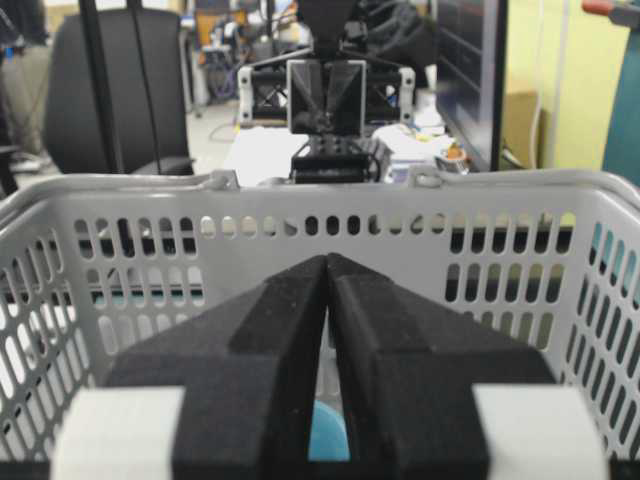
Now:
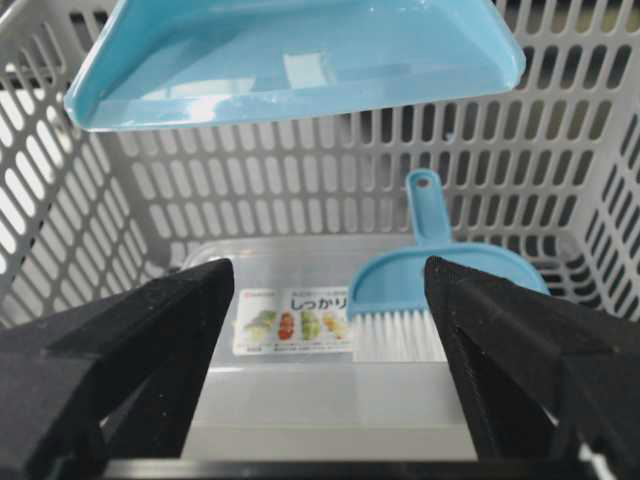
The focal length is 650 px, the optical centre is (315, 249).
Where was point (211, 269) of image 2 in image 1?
on the gripper
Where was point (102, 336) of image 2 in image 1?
on the gripper
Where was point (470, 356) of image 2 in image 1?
on the gripper
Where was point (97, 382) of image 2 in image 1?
on the gripper
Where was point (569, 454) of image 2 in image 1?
on the gripper
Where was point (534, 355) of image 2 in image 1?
on the gripper
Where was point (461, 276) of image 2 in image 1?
on the gripper
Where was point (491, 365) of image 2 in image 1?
on the gripper
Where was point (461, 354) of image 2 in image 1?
on the gripper
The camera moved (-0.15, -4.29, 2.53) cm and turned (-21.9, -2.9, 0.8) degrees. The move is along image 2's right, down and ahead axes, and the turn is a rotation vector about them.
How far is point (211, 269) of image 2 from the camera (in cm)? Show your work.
In image 1: it moves with the camera, so can't triangulate
Depth by eye ≈ 14.1 cm
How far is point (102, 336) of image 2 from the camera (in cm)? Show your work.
In image 1: it moves with the camera, so can't triangulate
Depth by eye ≈ 9.5 cm
